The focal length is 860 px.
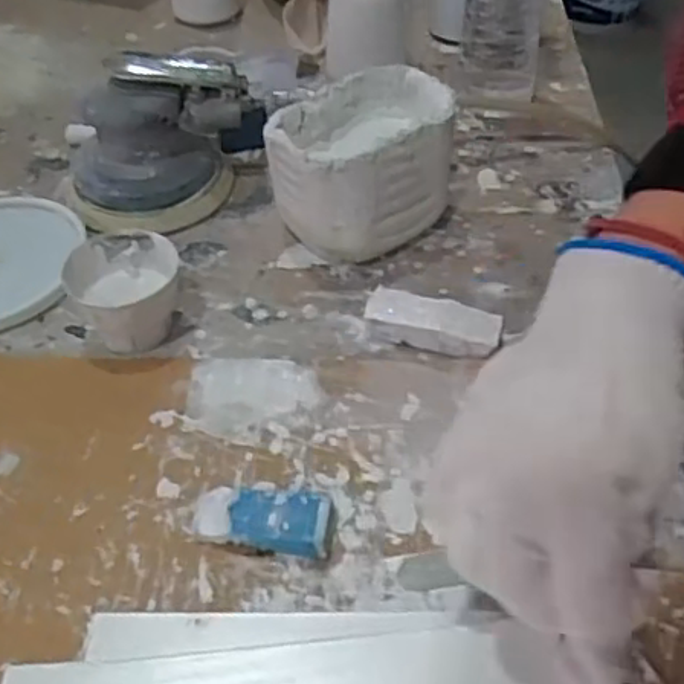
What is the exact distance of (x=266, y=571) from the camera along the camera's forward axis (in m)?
0.390

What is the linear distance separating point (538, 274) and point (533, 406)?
25.4cm

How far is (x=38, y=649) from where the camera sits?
36.8cm

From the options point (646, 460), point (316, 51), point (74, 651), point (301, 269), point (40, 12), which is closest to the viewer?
point (646, 460)

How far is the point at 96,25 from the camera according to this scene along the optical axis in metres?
0.772

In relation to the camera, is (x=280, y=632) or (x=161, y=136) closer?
(x=280, y=632)

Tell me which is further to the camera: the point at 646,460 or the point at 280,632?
the point at 280,632

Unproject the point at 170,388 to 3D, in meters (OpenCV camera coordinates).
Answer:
(-0.092, 0.025, 0.462)

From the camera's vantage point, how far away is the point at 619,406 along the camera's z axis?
0.913 feet

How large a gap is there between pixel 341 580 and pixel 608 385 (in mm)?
165

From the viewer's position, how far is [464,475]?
302 millimetres

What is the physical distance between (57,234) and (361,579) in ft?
1.023

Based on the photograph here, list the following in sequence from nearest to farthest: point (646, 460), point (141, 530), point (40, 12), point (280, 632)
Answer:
1. point (646, 460)
2. point (280, 632)
3. point (141, 530)
4. point (40, 12)

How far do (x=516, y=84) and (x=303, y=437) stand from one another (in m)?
0.351

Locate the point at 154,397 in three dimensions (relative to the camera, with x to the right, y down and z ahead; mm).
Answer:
(-100, 29, 457)

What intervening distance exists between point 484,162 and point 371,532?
1.047 feet

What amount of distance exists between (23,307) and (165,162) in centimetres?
13.3

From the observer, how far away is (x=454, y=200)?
1.925 ft

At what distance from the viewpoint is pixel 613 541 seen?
0.883ft

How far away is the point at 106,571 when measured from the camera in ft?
1.284

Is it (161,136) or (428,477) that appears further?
(161,136)

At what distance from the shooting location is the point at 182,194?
0.564 m

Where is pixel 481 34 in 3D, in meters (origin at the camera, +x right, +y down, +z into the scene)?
(0.101, -0.221, 0.605)
